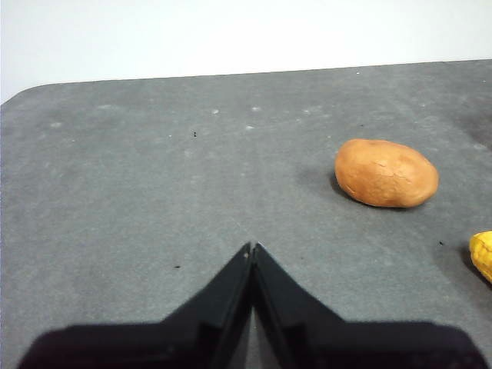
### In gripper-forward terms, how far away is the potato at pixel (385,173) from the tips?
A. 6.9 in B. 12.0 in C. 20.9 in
A.

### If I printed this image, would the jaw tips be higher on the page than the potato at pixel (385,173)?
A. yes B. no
B.

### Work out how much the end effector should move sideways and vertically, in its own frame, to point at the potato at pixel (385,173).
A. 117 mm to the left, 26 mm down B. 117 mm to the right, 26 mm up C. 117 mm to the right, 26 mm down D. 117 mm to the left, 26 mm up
C.

